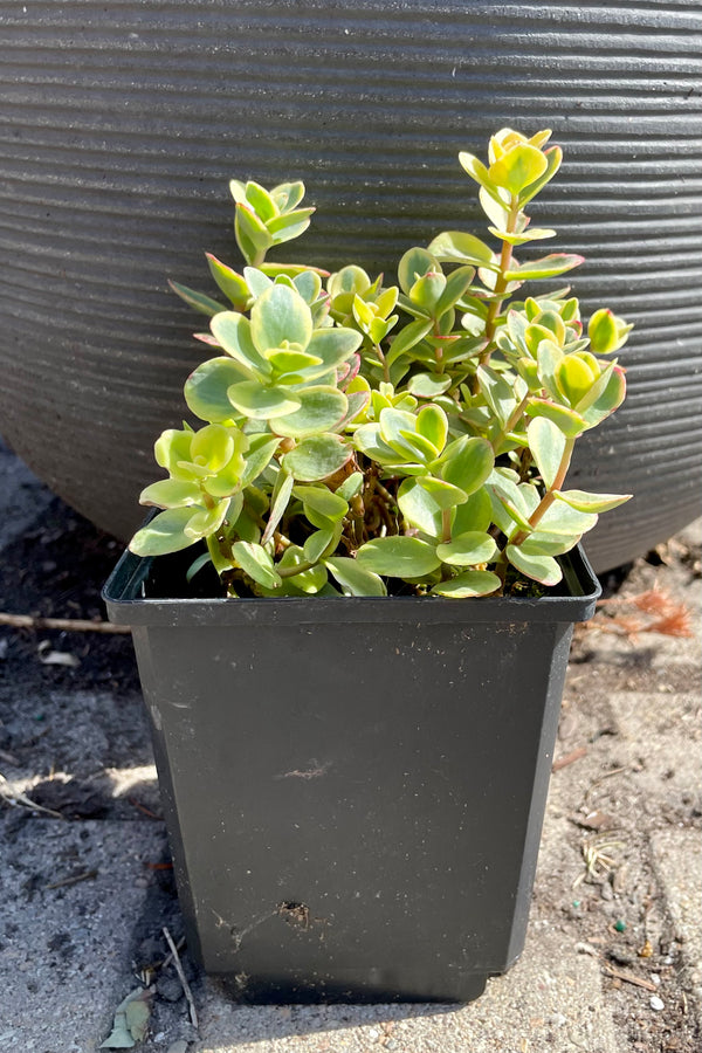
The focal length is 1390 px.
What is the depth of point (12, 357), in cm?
48.7
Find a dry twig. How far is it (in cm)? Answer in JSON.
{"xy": [183, 978], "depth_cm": 39.5}
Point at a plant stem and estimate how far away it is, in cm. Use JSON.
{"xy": [548, 494], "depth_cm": 33.6}
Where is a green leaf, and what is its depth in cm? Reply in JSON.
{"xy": [398, 557], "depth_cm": 33.9}
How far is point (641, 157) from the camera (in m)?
0.424
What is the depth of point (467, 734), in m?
0.355
